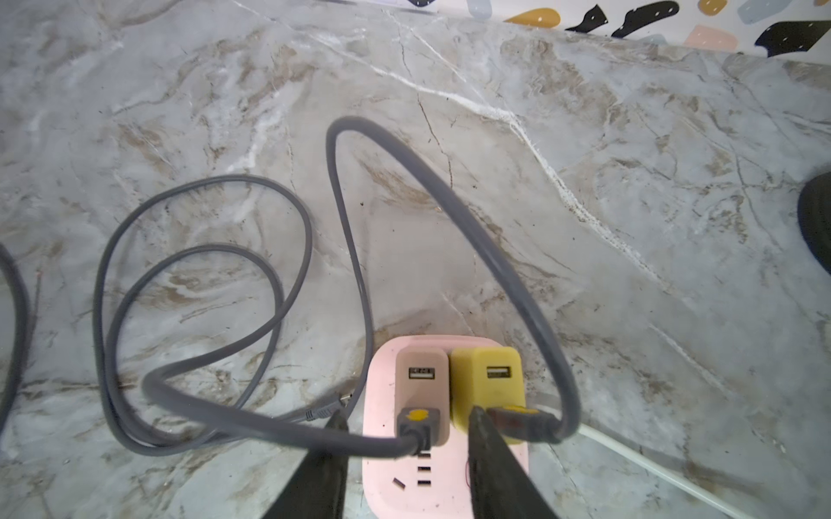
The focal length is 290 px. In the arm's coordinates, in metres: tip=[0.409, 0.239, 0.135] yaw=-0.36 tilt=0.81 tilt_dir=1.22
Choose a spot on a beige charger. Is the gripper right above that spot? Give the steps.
Beige charger: at (422, 375)
Where the gripper would land: (411, 415)
Error right in the picture ~ 0.006 m
Error up in the picture ~ 0.013 m
Picture right, in the arm's axes = (cos(yaw), sin(yaw)) = (cos(-0.36), sin(-0.36)) = (0.936, -0.352)
Picture up, in the arm's axes = (-sin(yaw), cos(yaw)) = (0.352, 0.936)
Move = error right * picture right + error up * picture up = 0.006 * (0.936, -0.352) + 0.013 * (0.352, 0.936) = (0.010, 0.010) m
Target = tip + move = (0.409, 0.239) + (0.010, 0.010) = (0.419, 0.249) m
Length of the move = sqrt(0.010**2 + 0.010**2) = 0.014 m
Lined up (within 0.02 m)? 0.014 < 0.02, so yes
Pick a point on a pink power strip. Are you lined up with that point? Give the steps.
Pink power strip: at (405, 490)
Where the gripper would land: (411, 415)
Error right in the picture ~ -0.003 m
Error up in the picture ~ -0.044 m
Picture right, in the arm's axes = (cos(yaw), sin(yaw)) = (cos(-0.36), sin(-0.36)) = (0.936, -0.352)
Picture up, in the arm's axes = (-sin(yaw), cos(yaw)) = (0.352, 0.936)
Move = error right * picture right + error up * picture up = -0.003 * (0.936, -0.352) + (-0.044) * (0.352, 0.936) = (-0.018, -0.040) m
Target = tip + move = (0.409, 0.239) + (-0.018, -0.040) = (0.391, 0.199) m
Length of the move = sqrt((-0.018)**2 + (-0.040)**2) = 0.044 m
Lined up (within 0.02 m)? 0.044 >= 0.02, so no
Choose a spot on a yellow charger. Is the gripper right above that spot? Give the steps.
Yellow charger: at (487, 382)
Where the gripper would land: (411, 415)
Error right in the picture ~ 0.035 m
Error up in the picture ~ 0.011 m
Picture right, in the arm's axes = (cos(yaw), sin(yaw)) = (cos(-0.36), sin(-0.36)) = (0.936, -0.352)
Picture up, in the arm's axes = (-sin(yaw), cos(yaw)) = (0.352, 0.936)
Move = error right * picture right + error up * picture up = 0.035 * (0.936, -0.352) + 0.011 * (0.352, 0.936) = (0.037, -0.002) m
Target = tip + move = (0.409, 0.239) + (0.037, -0.002) = (0.446, 0.237) m
Length of the move = sqrt(0.037**2 + (-0.002)**2) = 0.037 m
Lined up (within 0.02 m)? 0.037 >= 0.02, so no
